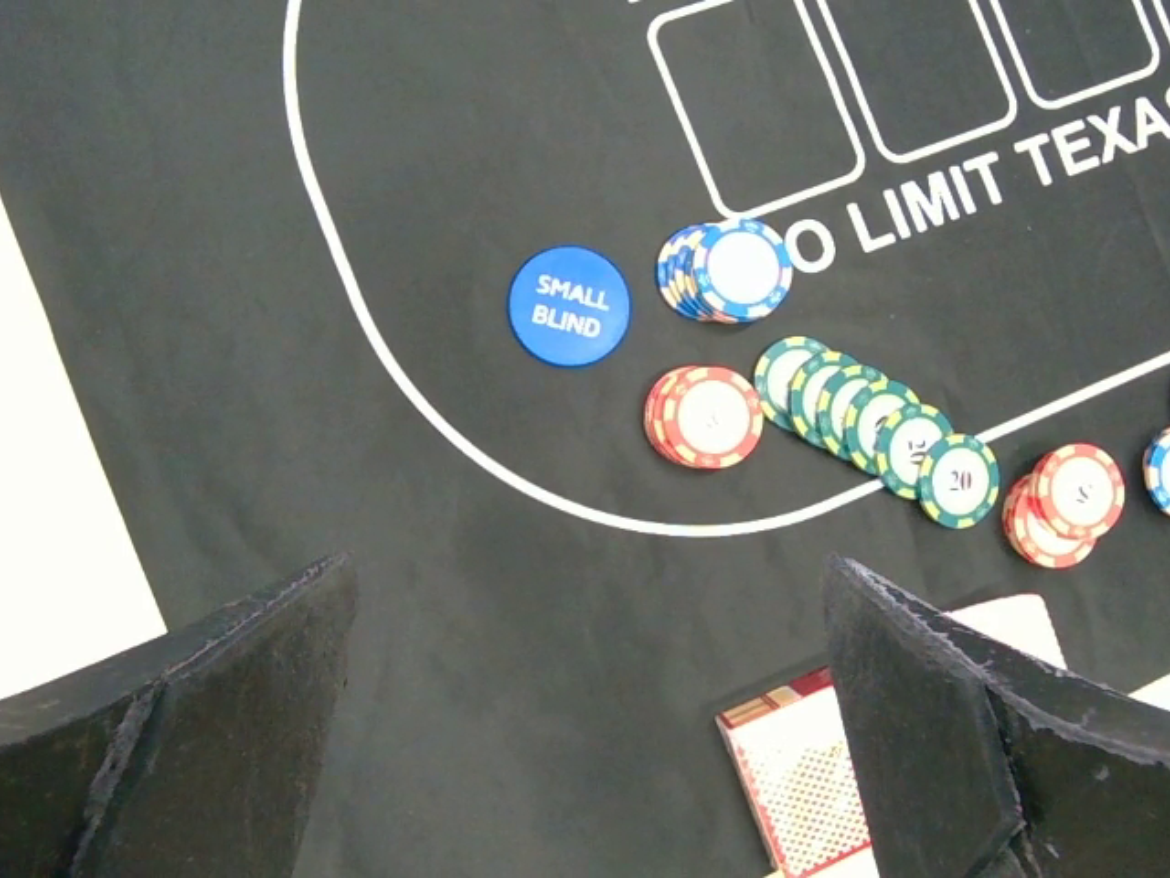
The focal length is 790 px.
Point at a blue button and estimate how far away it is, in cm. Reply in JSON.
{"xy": [567, 288], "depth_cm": 31.6}
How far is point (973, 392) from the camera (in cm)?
34.1
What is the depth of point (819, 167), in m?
0.337
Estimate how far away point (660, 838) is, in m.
0.312
